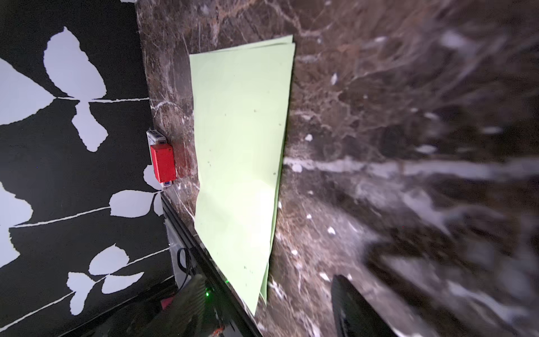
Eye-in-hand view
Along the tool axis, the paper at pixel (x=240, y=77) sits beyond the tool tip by 10.0 centimetres.
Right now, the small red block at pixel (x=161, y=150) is 29.6 centimetres from the gripper tips.
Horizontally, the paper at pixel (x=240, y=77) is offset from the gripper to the left.
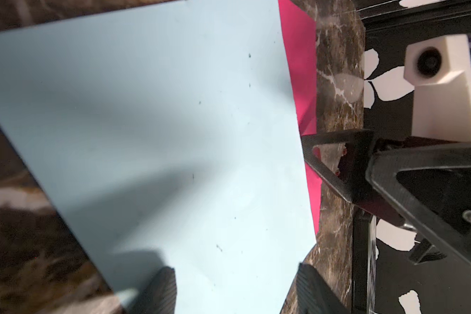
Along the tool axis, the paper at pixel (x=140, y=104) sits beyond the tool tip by 1.9 centimetres.
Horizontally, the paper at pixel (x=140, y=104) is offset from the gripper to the left.
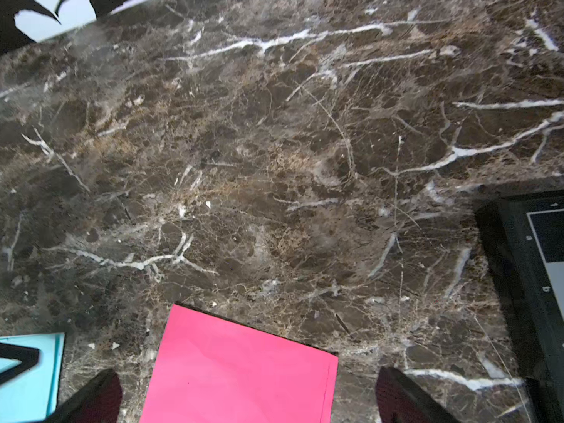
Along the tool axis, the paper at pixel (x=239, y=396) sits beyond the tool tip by 7.8 centimetres.
